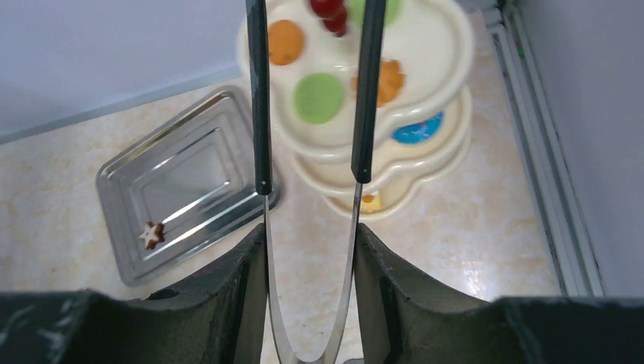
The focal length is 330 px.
- If a pan meant to centre the top tier went the right way but far too far, which edge of the view would the top tier drift toward, right or left?
- Left
- To grab the top tier, should the gripper head left or right in the camera's view?
- Right
